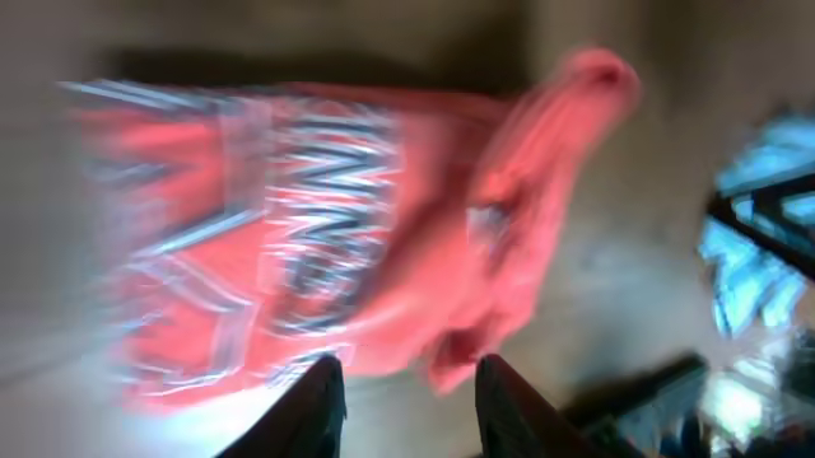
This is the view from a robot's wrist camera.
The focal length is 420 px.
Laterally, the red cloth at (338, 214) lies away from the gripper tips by 3 cm to the left.
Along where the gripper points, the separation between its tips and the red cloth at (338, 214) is 10 cm.
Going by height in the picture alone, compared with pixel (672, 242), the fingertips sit lower.
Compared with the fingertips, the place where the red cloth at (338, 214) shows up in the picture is higher.
